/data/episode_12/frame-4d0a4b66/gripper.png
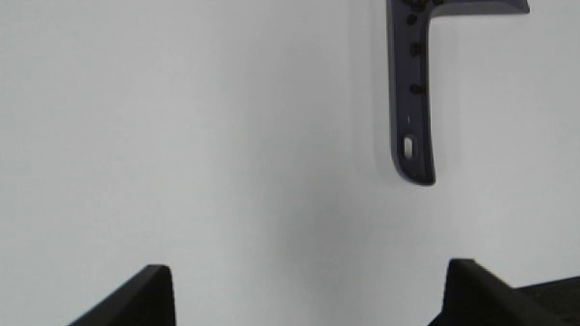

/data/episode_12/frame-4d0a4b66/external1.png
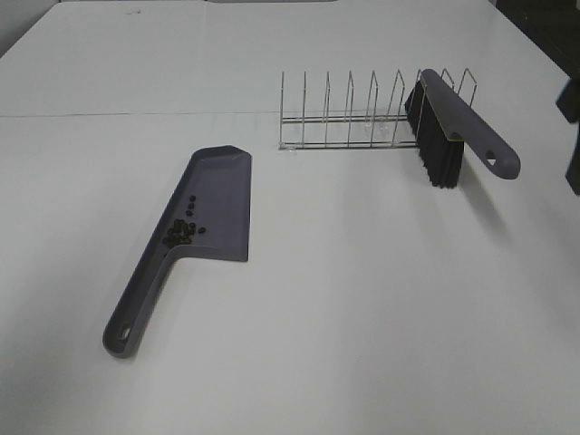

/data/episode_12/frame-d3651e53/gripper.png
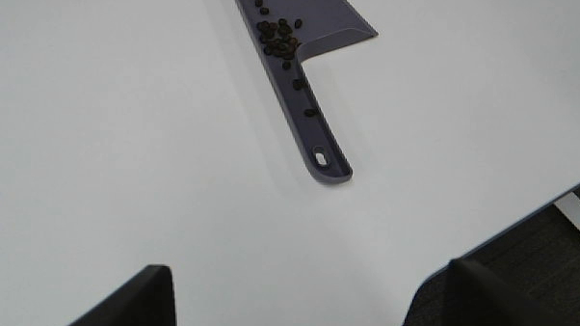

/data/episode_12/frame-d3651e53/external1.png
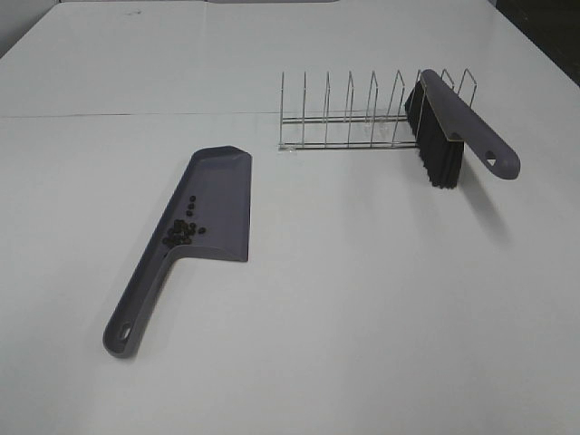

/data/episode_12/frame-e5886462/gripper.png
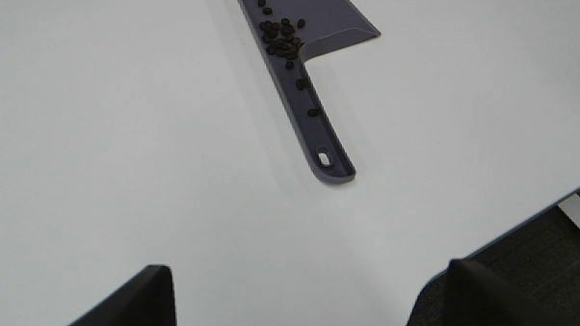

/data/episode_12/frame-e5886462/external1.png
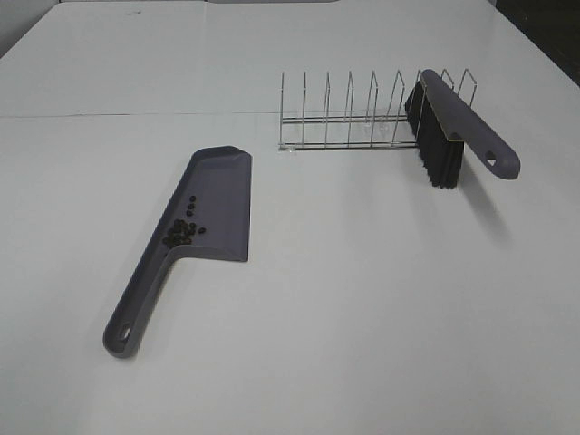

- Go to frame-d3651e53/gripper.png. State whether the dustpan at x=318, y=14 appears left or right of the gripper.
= right
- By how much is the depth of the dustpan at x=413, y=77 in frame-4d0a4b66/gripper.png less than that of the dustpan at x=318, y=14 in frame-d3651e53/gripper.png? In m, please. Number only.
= 0.068
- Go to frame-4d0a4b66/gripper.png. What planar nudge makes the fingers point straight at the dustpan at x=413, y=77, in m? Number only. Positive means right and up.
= 0.091, 0.006
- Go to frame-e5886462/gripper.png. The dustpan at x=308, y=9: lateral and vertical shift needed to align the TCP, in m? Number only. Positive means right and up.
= 0.008, 0.055
